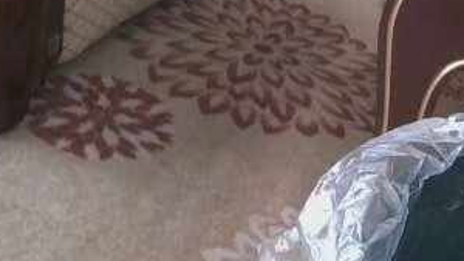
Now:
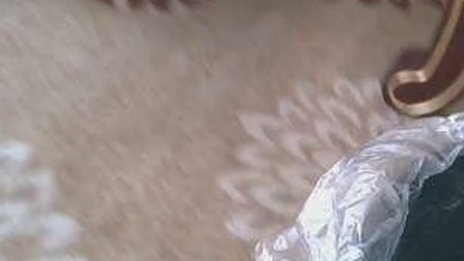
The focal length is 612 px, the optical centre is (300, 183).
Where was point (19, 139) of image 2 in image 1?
out of view
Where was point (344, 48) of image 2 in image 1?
[289, 179]
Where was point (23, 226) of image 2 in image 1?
out of view
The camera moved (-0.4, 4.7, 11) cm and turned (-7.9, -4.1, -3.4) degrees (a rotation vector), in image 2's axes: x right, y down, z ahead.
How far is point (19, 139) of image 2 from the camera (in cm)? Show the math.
In image 1: out of view, so can't triangulate
Depth: about 56.5 cm
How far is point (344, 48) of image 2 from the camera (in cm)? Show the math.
In image 1: (289, 179)
Lens distortion: small
Without the rotation = (289, 179) rotated by (7.9, 4.1, 3.4) degrees = (336, 95)
Parallax in y = 95 - 48 = 47 px
Pixels from centre = 95 - 183 = -88 px
Depth = (focal length * move down - pixels from centre * move ahead) / parallax = (612 * 4.7 - (-88) * 11) / 47 = (2876.4 - (-968)) / 47 = 3844.4 / 47 = 81.8 cm
